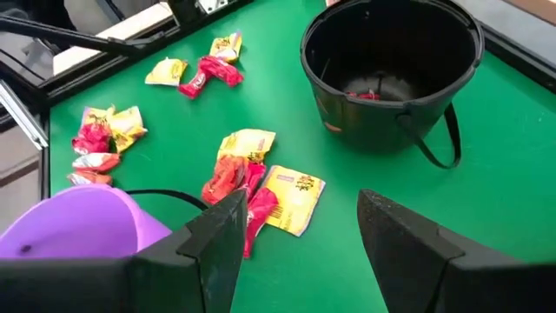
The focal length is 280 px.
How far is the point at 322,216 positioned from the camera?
0.35m

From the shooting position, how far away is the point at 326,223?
13.59 inches

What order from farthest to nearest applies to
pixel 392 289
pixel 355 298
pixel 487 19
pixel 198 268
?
1. pixel 487 19
2. pixel 355 298
3. pixel 392 289
4. pixel 198 268

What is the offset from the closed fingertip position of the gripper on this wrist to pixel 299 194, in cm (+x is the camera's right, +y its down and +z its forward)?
(1.8, 3.2, 25.2)

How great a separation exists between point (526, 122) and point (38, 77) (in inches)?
35.01

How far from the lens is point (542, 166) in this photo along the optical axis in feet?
1.05

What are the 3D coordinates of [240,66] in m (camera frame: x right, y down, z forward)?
(-0.068, -0.162, 0.518)

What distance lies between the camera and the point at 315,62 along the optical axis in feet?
1.16

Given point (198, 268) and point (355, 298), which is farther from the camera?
point (355, 298)

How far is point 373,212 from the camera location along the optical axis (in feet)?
0.30

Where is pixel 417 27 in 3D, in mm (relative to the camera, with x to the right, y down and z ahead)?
(170, -154, 339)

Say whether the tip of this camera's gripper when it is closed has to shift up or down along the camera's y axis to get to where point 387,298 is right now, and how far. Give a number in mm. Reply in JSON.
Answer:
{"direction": "down", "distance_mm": 25}

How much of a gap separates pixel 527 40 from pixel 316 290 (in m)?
0.46

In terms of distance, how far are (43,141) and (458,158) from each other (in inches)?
27.27

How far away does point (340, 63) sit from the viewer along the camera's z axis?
39.4 centimetres

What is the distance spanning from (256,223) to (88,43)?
0.49 meters

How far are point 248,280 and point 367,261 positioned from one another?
0.14 meters

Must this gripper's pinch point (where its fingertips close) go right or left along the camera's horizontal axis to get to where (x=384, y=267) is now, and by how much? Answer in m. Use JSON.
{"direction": "right", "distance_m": 0.022}

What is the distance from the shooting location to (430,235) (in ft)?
0.22

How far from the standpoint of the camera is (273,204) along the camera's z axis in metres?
0.35

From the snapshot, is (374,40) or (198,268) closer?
(198,268)

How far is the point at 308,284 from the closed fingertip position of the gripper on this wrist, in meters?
0.24

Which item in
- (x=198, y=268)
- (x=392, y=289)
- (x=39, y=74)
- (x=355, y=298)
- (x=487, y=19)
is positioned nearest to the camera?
(x=198, y=268)

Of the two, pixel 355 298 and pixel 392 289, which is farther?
pixel 355 298

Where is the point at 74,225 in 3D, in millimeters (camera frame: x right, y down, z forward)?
(-231, 81, 318)

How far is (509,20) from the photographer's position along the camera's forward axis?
434 millimetres

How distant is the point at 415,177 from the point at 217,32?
1.551 ft
